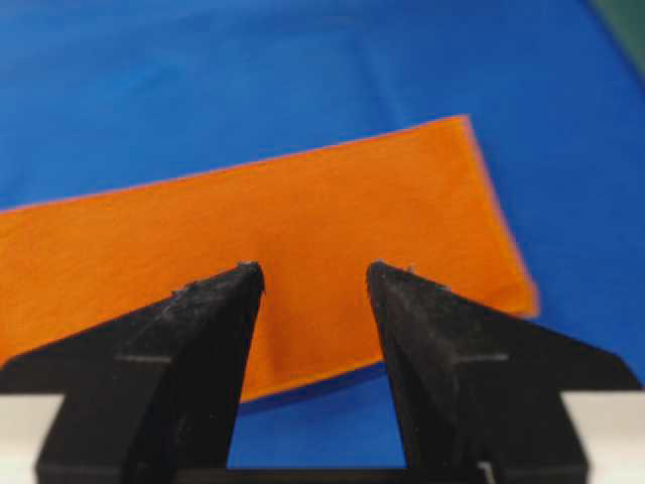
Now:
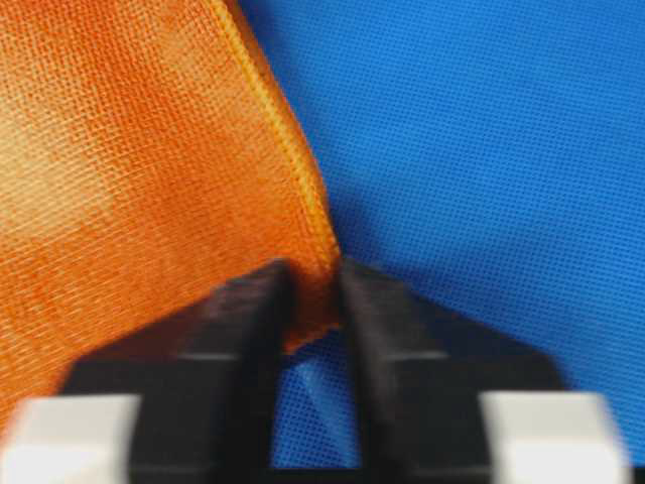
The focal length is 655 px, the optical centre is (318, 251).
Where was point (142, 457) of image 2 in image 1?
on the gripper
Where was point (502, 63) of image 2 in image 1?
[624, 227]
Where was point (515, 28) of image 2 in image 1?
[631, 213]
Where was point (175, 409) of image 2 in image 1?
on the gripper
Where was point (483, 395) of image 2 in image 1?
on the gripper
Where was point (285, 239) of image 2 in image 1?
[514, 282]
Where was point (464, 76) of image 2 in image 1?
[604, 229]
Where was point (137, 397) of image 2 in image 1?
on the gripper
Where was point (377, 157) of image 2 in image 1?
[558, 258]
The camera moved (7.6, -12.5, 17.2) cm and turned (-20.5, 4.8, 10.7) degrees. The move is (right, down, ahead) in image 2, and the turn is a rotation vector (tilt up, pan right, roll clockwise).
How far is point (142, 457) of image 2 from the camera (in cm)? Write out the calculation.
In image 1: it moves with the camera, so can't triangulate
Depth by eye ≈ 7.7 cm
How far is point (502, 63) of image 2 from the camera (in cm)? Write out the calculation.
In image 1: (624, 227)
Lens distortion: small
Corrected for the turn = (624, 227) rotated by (20.5, -4.8, -10.7) degrees = (552, -72)
Shift in y = -72 − 63 = -135 px
Pixels from centre = -72 − 251 = -323 px
Depth = (focal length × move down − pixels from centre × move ahead) ÷ shift = (655 × (-12.5) − (-323) × 17.2) ÷ (-135) = (-8187.5 − (-5555.6)) ÷ (-135) = -2631.9 ÷ (-135) = 19.5 cm
